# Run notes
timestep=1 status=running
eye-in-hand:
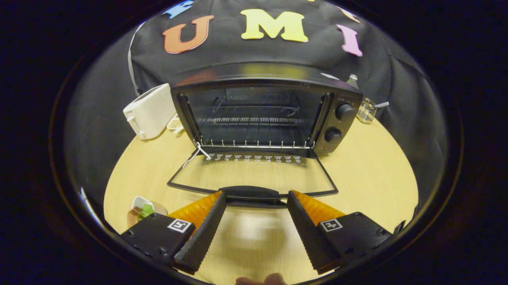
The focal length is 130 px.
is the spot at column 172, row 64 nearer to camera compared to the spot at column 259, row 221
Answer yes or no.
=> No.
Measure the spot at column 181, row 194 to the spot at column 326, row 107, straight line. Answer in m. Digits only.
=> 0.332
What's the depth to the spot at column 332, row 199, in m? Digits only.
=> 0.203
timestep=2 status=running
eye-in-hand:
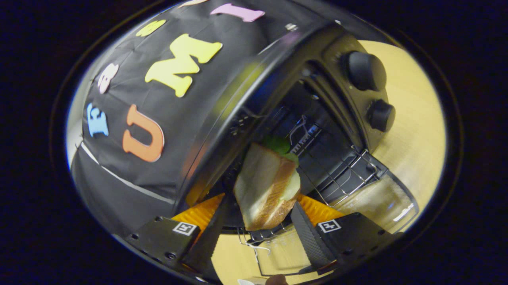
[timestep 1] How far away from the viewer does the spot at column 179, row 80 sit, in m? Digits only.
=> 0.515
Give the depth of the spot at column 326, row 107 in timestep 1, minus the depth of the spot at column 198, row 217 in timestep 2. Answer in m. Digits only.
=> 0.100
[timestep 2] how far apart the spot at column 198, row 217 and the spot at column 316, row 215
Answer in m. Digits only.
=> 0.098
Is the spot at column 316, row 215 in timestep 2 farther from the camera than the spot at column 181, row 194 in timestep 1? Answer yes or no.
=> No.
